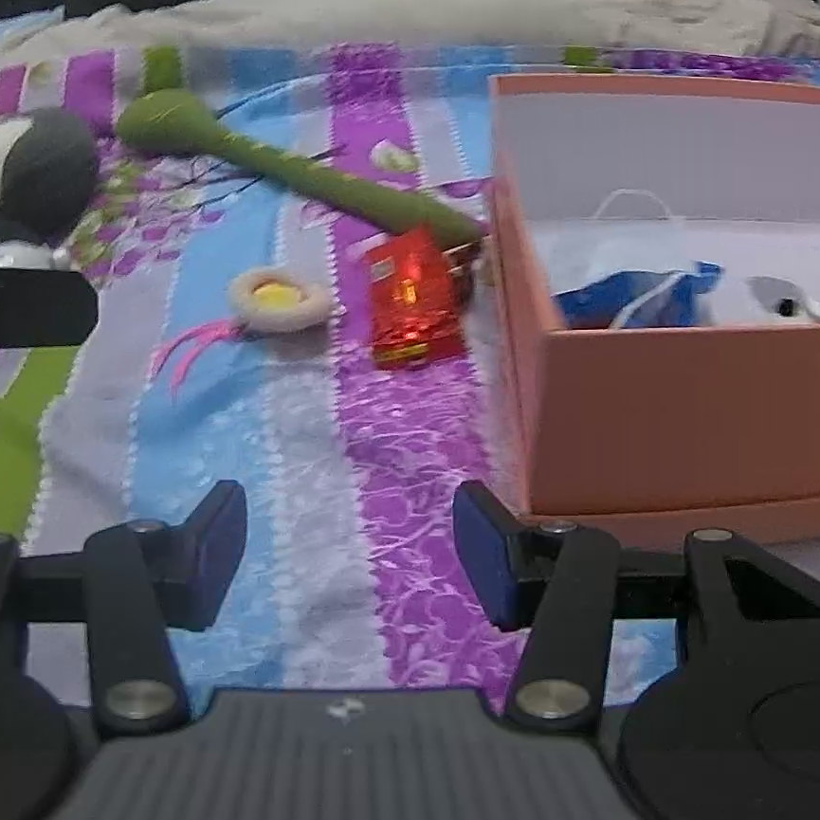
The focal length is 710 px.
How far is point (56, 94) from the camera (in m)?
0.758
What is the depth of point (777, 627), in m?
0.066
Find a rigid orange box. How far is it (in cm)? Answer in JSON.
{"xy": [772, 428], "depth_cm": 22.2}
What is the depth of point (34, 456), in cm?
37.3
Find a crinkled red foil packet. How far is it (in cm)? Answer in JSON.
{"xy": [413, 313], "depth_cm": 41.6}
